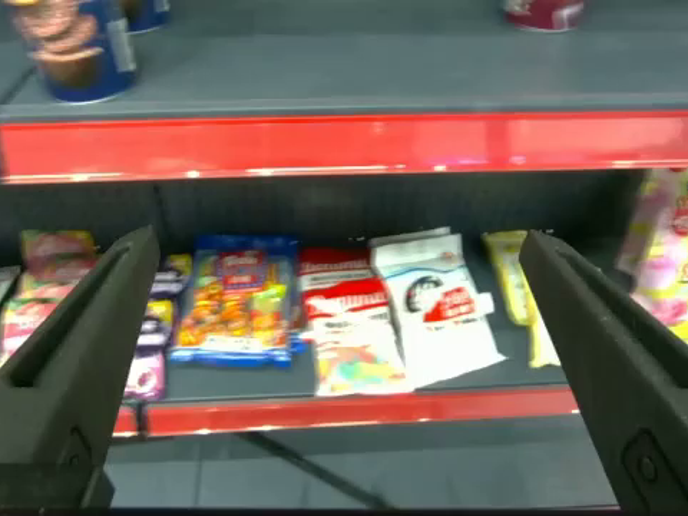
- Between the spot at (635, 198) and the spot at (277, 288), which is nearer the lens? Tell me briefly.
- The closer one is the spot at (277, 288).
- Work out how far the spot at (475, 209) is from the spot at (119, 83). I need it in cm. Roughly is fine. Tell me briefly.
- Close to 61 centimetres.
- Estimate how far from the lens the spot at (119, 83) is. I need it in cm. Roughly is fine. Tell me briefly.
- I'd estimate 33 centimetres.
- I need to know which is nearer the camera, the spot at (475, 209) or the spot at (324, 294). Tell me briefly.
- That's the spot at (324, 294).
- Tell me how far into the scene the spot at (423, 472) sits, measured from the camera. I need it in cm. Roughly is fine. Tell me briefly.
- Approximately 95 centimetres.
